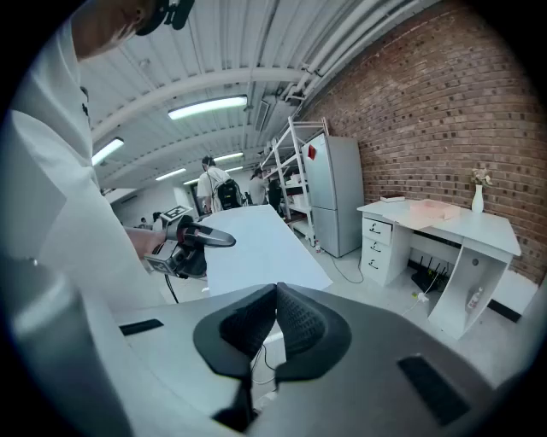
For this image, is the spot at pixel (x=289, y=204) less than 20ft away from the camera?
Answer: yes
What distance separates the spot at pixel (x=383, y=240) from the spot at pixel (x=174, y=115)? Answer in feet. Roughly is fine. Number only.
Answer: 12
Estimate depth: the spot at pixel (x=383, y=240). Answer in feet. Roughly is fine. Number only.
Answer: 3
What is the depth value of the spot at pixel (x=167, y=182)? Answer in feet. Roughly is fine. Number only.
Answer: 15
